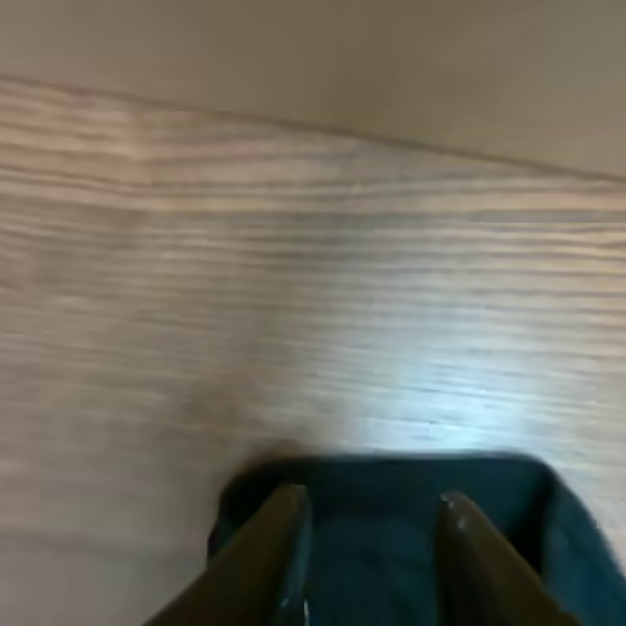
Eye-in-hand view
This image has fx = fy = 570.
fingers to the black fabric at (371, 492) forward along the tool axis ... 8.3 cm
